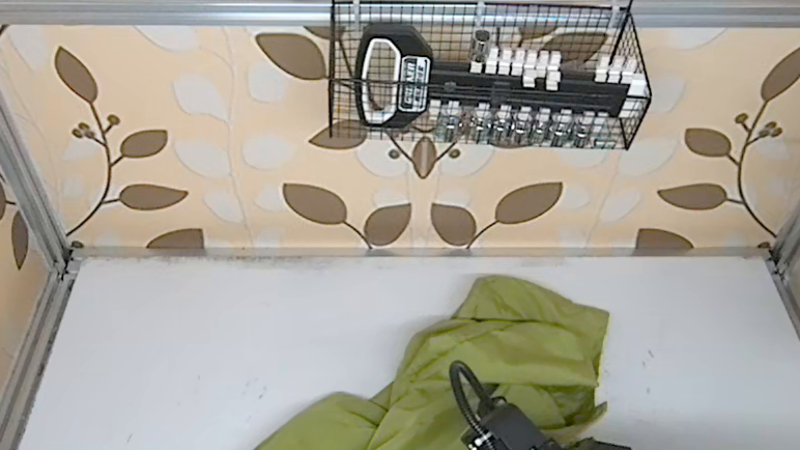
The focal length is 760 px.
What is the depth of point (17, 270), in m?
1.170
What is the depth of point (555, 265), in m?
1.224
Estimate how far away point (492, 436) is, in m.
0.711
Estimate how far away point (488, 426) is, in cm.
70.7
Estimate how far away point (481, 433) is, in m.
0.706
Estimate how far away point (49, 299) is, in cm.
123.7
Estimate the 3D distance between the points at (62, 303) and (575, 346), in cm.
77.6
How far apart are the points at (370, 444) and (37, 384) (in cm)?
50.4
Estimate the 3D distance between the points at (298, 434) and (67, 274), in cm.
53.1
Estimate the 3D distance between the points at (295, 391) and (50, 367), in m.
0.362
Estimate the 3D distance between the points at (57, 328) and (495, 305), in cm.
65.6
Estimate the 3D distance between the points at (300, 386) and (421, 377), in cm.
17.9
